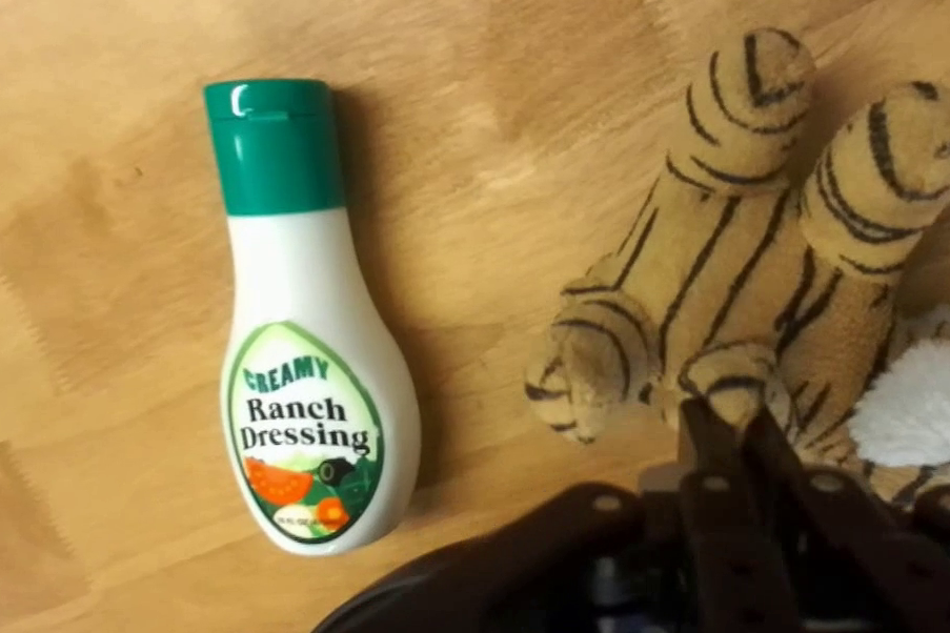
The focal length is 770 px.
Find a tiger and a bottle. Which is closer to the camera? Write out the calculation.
Tiger: pixel (731, 311), depth ≈ 18.1 cm
Bottle: pixel (320, 411), depth ≈ 23.8 cm
Comparison: 18.1 < 23.8
Closer to the camera: tiger
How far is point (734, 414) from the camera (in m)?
0.17
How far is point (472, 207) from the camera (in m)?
0.25
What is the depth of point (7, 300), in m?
0.31
